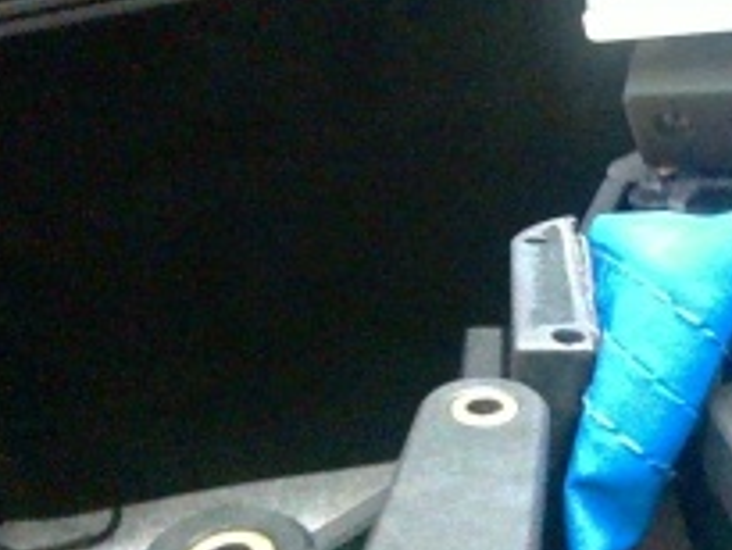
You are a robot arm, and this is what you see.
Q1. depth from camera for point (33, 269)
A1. The camera is separated from point (33, 269) by 132.5 cm.

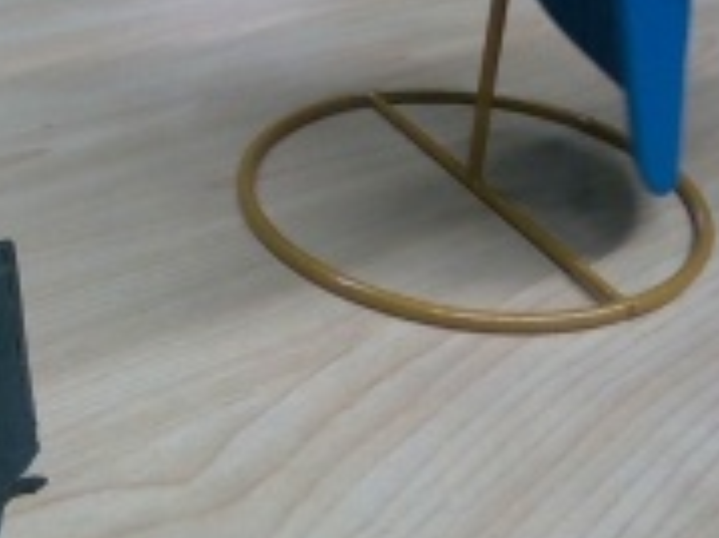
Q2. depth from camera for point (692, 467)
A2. The camera is separated from point (692, 467) by 19.9 cm.

